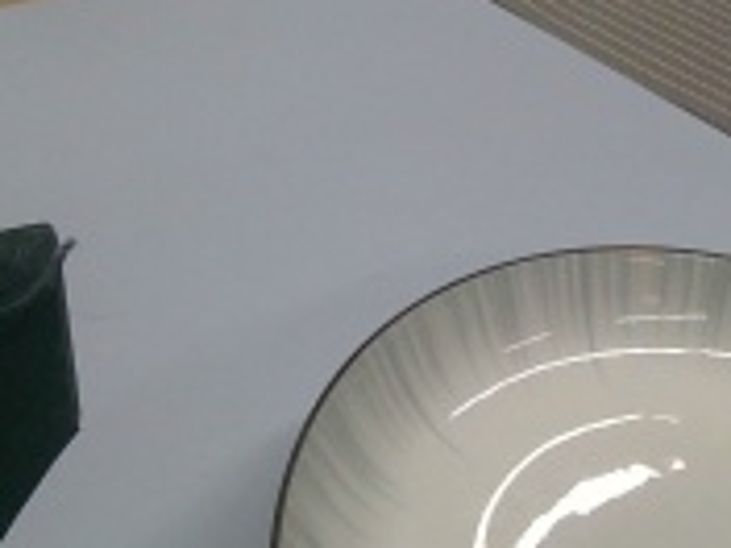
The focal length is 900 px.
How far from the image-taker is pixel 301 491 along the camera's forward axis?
175mm

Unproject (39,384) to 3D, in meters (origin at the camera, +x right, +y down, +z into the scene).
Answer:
(-0.028, 0.009, 0.081)

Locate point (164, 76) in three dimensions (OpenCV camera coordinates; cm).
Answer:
(-8.3, -8.2, 37.5)

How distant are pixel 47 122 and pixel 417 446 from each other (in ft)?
0.698

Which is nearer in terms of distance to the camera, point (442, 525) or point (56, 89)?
point (442, 525)

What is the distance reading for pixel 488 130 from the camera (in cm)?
35.9

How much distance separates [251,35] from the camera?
16.03 inches

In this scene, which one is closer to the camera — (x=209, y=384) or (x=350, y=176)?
(x=209, y=384)

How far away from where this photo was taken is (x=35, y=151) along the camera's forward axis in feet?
1.077

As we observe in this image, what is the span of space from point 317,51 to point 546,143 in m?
0.114

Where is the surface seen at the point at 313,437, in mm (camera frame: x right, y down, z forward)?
(-10, 33, 184)

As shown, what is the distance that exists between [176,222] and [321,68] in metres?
0.120

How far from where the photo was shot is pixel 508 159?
345mm

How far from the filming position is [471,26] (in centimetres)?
42.9

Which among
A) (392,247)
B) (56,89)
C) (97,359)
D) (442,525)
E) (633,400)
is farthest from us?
(56,89)

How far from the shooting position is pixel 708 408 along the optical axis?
0.234 m

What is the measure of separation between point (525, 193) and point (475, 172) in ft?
0.069

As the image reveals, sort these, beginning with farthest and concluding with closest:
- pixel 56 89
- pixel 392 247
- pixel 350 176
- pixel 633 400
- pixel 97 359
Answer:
pixel 56 89, pixel 350 176, pixel 392 247, pixel 97 359, pixel 633 400

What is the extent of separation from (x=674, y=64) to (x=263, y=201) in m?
0.218

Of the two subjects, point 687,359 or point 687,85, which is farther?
point 687,85

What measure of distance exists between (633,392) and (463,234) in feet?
0.304

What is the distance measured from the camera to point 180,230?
300 millimetres

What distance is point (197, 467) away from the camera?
231 mm
